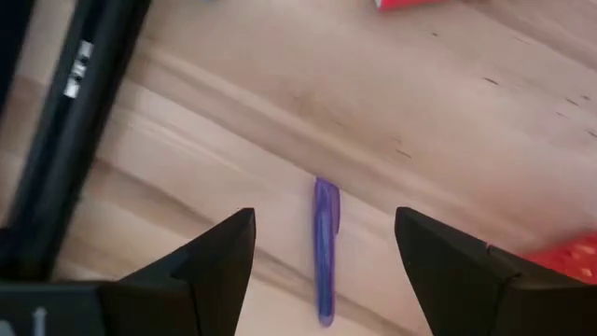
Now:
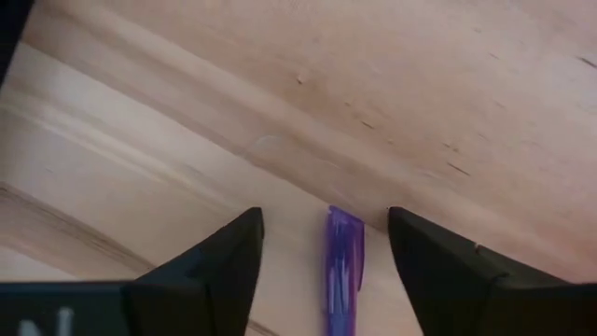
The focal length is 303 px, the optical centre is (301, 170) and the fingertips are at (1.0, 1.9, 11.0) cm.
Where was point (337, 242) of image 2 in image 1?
[321, 202]
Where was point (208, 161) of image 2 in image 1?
[238, 149]
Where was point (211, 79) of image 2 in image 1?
[241, 98]
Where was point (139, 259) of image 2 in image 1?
[199, 214]
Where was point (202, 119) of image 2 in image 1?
[235, 123]
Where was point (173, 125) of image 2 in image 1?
[216, 127]
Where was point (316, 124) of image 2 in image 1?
[307, 124]
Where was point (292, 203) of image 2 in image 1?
[291, 176]
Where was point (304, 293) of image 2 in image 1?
[300, 235]
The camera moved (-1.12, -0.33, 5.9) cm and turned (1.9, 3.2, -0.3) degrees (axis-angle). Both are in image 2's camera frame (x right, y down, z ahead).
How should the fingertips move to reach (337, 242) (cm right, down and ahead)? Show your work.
In image 1: (321, 202)
Lens distortion: small
With the camera's turn undone = (321, 202) rotated by (-1.9, -3.2, 0.3) degrees = (304, 212)
Disparity in x = 304 - 337 = -33 px
Pixels from centre = 304 - 301 = 3 px
Depth = (focal length · move right - pixels from centre · move ahead) / disparity = (303 · (-1.12) - 3 · 5.9) / (-33) = (-339.36 - 17.7) / (-33) = -357.06 / (-33) = 10.8 cm
Right of the camera = (x - centre x) · depth / focal length = (337 - 301) · 10.8 / 303 = 1.3 cm
Down from the camera = (y - centre y) · depth / focal length = (242 - 170) · 10.8 / 303 = 2.6 cm
Offset = (right, down, depth) - fingertips = (1.3, 2.6, 10.8) - (1.0, 1.9, 11.0) = (0.3, 0.7, -0.2) cm
If I closed now, would that point be between the fingertips? yes
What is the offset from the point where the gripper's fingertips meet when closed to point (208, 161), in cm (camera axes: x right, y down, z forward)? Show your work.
In image 1: (238, 149)
Lens distortion: small, but the shift is too small to rely on once the turn is undone
Estimated depth ≈ 10.6 cm
Right of the camera = (x - centre x) · depth / focal length = (208 - 301) · 10.6 / 303 = -3.3 cm
Down from the camera = (y - centre y) · depth / focal length = (161 - 170) · 10.6 / 303 = -0.3 cm
Offset = (right, down, depth) - fingertips = (-3.3, -0.3, 10.6) - (1.0, 1.9, 11.0) = (-4.3, -2.2, -0.4) cm
If I closed now, would that point be between the fingertips? no
